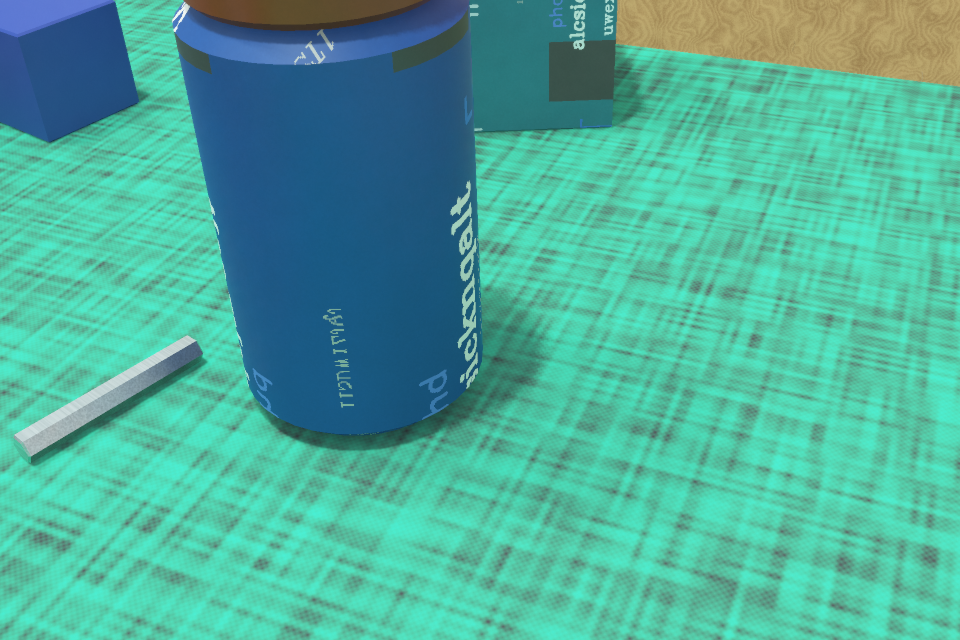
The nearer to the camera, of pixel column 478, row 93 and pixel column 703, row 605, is pixel column 703, row 605.
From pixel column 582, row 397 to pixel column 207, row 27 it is 5 inches.
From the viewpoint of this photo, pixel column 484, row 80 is 15 inches away.
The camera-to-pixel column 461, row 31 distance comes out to 9 inches.
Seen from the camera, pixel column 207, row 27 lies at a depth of 8 inches.
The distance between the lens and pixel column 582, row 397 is 11 inches.
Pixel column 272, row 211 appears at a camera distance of 9 inches.
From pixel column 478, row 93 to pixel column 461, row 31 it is 7 inches.
